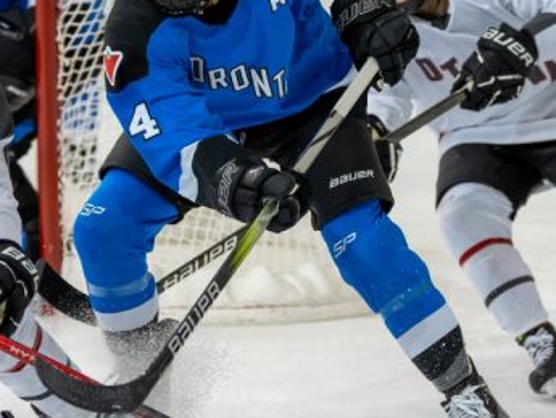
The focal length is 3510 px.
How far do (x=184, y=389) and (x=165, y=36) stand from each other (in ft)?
3.45

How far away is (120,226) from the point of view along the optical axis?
629 centimetres

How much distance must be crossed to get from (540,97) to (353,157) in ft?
4.02

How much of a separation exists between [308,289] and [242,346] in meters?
0.63

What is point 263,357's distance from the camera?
8.00 meters

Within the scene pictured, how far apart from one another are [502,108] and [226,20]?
4.58ft

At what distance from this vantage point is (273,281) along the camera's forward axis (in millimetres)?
8736

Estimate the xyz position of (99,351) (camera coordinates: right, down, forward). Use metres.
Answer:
(-0.41, 0.33, 8.11)

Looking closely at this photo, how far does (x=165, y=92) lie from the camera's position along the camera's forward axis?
5.97 metres

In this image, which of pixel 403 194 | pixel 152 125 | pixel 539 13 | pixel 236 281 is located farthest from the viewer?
pixel 403 194

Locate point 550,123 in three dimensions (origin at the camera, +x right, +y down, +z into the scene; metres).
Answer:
(0.57, -0.18, 7.31)

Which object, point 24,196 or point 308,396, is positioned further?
point 24,196

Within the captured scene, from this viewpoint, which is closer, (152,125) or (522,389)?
(152,125)

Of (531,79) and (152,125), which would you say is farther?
(531,79)

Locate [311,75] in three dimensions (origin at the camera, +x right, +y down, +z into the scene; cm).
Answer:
(6, -24, 639)

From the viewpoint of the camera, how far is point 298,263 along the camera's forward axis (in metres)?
9.10

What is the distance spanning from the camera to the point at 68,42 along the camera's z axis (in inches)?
366

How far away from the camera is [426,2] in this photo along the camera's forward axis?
7.15 m

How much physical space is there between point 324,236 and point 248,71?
1.05 feet

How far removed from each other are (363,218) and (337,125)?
20 centimetres

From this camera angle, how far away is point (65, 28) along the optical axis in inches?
364

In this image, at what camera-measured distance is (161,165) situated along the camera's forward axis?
599 centimetres

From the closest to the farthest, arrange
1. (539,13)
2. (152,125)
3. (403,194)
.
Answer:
(152,125) < (539,13) < (403,194)
